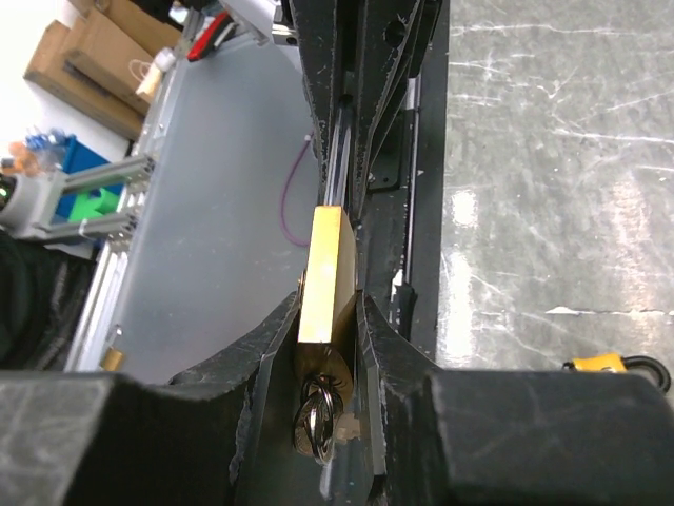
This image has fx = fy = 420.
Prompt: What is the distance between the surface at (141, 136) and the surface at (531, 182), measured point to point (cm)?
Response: roughly 75.1 cm

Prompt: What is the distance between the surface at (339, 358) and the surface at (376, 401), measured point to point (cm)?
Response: roughly 4.3 cm

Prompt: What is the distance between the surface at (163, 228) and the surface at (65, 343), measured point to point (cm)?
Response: roughly 37.0 cm

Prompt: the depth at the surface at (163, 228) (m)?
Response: roughly 0.692 m

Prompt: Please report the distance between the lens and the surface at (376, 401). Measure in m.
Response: roughly 0.071 m

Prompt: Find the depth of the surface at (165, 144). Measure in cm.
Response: roughly 78.3 cm

